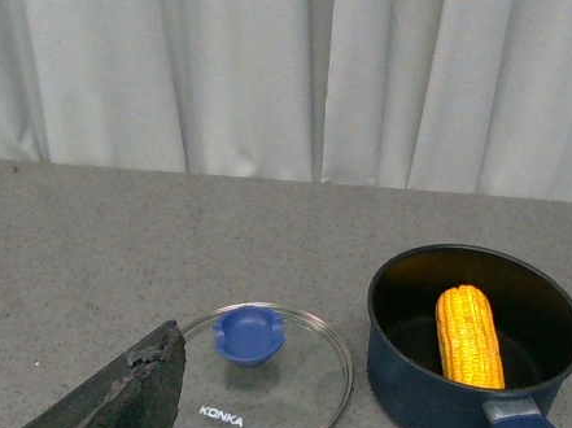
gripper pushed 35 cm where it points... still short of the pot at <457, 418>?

no

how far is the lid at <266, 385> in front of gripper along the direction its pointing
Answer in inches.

9.3 in

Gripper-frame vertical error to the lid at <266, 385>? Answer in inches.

9.8 in down

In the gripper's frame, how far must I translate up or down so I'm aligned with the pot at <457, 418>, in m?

0.217 m down

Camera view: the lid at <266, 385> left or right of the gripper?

left

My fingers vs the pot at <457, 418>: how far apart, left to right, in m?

0.066 m right

